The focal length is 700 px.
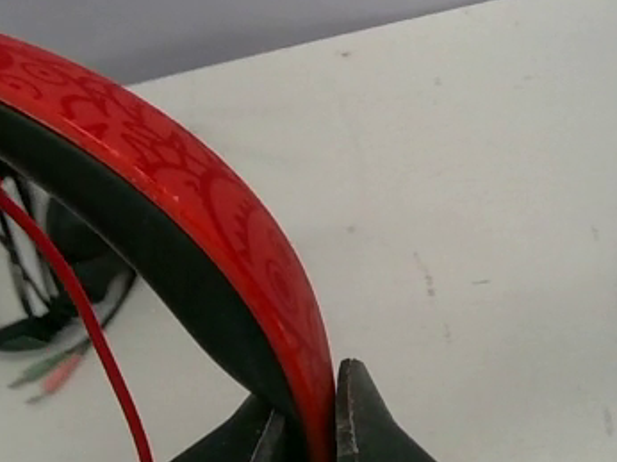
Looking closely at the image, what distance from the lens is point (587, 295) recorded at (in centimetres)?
40.3

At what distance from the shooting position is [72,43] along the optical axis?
1.944ft

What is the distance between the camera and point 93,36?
0.585 metres

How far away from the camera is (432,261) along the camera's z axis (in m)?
0.446

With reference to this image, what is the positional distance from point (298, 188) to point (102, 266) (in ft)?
0.476

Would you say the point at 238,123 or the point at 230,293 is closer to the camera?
the point at 230,293

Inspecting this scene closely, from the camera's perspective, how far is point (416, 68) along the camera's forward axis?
1.735 ft

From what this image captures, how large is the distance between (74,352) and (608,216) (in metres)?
0.369

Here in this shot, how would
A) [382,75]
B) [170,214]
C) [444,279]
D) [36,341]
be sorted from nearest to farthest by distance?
[170,214] → [444,279] → [36,341] → [382,75]

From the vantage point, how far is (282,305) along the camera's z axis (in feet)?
0.360

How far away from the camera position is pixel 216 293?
10.4 centimetres

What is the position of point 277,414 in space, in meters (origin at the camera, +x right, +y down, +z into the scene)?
(-0.005, 0.030, 0.113)

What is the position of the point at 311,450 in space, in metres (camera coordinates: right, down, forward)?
(0.000, 0.036, 0.111)

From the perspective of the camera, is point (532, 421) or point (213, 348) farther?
point (532, 421)

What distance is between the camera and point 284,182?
0.514 metres

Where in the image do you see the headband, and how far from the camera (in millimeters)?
(136, 147), 104 millimeters

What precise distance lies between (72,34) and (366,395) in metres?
0.528

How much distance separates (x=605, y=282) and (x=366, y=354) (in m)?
0.149
